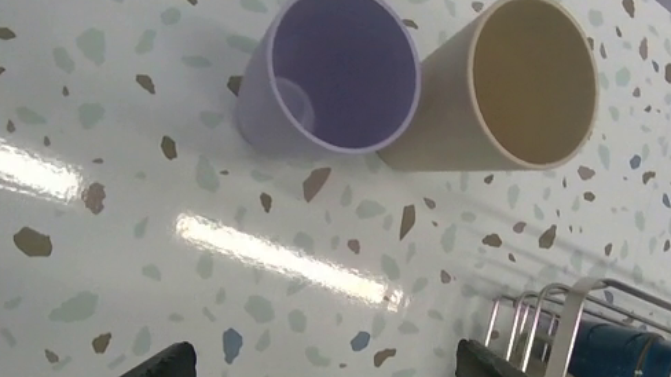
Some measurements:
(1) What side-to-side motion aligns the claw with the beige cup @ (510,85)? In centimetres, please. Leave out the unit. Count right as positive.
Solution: 10
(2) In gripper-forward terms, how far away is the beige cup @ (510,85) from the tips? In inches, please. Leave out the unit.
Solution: 8
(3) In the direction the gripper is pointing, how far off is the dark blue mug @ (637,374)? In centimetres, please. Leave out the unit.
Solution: 10
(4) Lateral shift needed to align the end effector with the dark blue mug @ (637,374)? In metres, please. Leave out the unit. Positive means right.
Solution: 0.20
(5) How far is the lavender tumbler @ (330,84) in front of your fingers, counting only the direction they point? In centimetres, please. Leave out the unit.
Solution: 21
